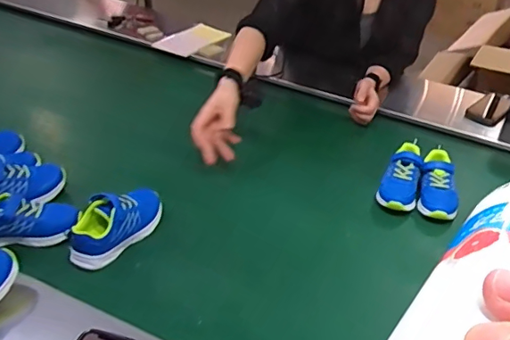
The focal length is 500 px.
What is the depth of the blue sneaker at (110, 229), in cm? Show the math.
Edge pixels: (69, 260), (158, 195)
True span across the line of sight ≈ 17.5 cm
Span in the image = √((158 − 69)² + (260 − 195)²) = 110 px
Depth = focal length × true span / span in the image = 500 × 17.5 / 110 = 79.5 cm
